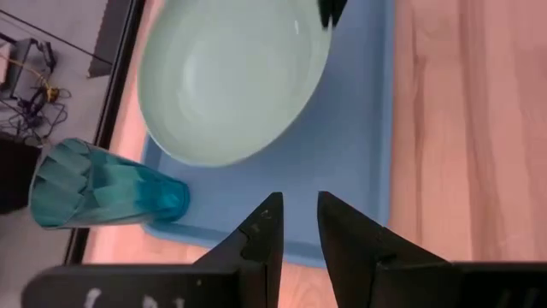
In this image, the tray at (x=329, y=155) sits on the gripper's right.
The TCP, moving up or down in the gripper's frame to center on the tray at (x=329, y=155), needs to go 5.5 cm down.
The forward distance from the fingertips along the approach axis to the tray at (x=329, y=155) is 21.3 cm.
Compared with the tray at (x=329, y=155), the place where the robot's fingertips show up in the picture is lower.
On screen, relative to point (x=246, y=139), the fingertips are lower.
